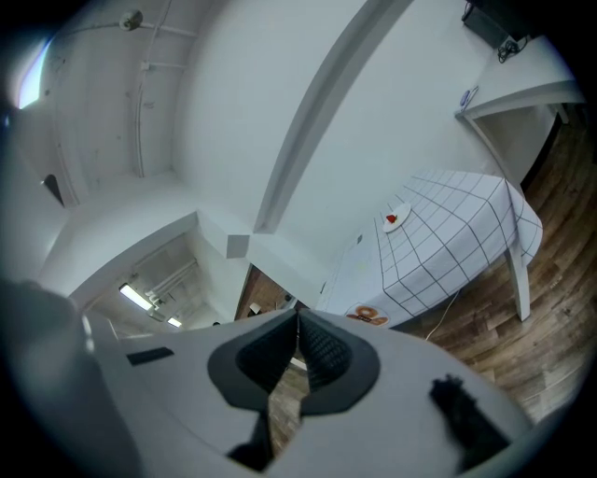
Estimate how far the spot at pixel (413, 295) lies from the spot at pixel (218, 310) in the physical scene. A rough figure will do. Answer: 4501 mm
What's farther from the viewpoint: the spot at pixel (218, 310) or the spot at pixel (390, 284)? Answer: the spot at pixel (218, 310)
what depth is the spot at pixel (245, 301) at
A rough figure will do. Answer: 2246 mm
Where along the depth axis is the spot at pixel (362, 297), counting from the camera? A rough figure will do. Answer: 408 mm
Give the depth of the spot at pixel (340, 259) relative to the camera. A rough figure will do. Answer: 884 mm
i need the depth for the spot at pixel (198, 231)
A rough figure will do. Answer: 1367 mm
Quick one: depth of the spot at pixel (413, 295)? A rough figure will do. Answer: 281 mm
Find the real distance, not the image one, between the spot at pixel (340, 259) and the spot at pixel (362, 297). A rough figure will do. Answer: 483 mm
